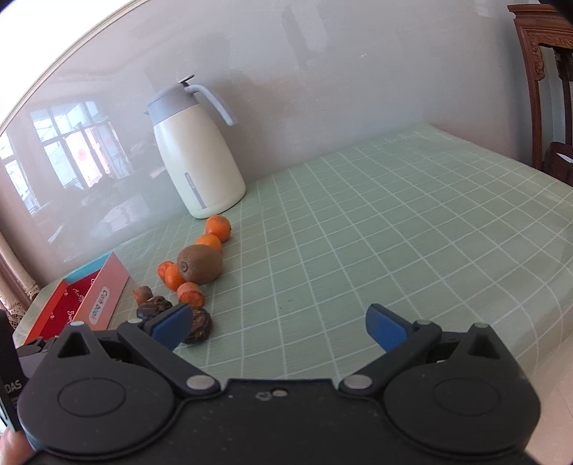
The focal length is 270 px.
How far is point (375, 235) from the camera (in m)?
0.284
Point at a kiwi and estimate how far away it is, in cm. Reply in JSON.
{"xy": [200, 264], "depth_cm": 29.2}
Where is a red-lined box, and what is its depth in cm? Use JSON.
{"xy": [88, 294], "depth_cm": 30.9}
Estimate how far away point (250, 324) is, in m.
0.245
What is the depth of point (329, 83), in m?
0.505
